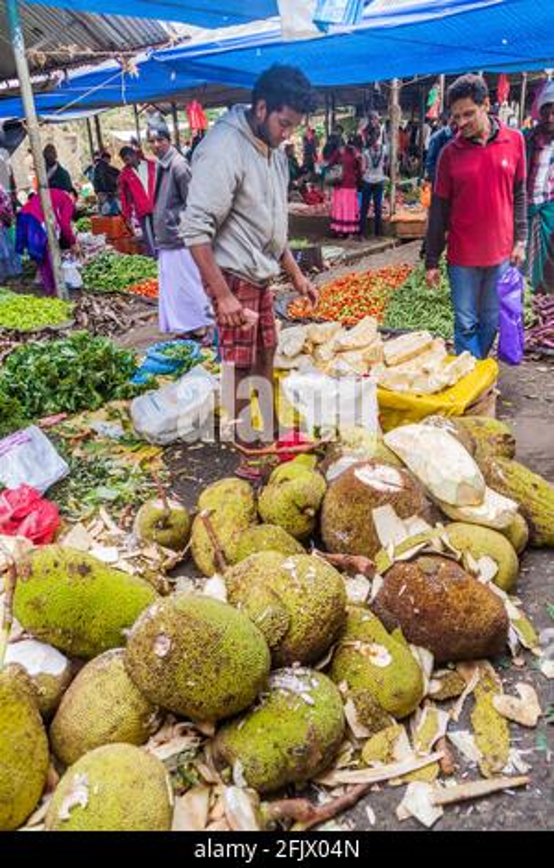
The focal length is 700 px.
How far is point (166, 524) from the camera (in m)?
2.918
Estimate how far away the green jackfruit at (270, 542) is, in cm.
260.4
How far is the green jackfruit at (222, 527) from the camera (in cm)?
282.2
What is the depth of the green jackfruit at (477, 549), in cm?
265.0
